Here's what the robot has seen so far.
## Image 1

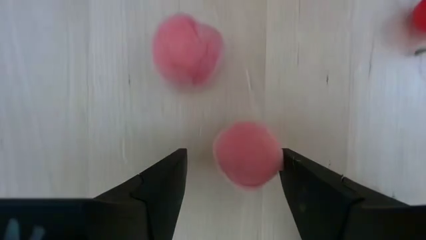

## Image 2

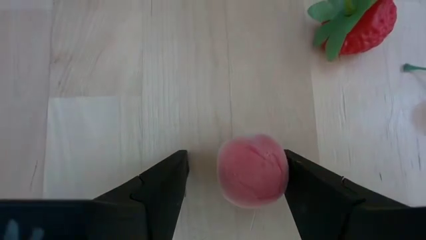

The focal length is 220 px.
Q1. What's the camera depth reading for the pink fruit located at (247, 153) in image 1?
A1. Around 10.0 centimetres.

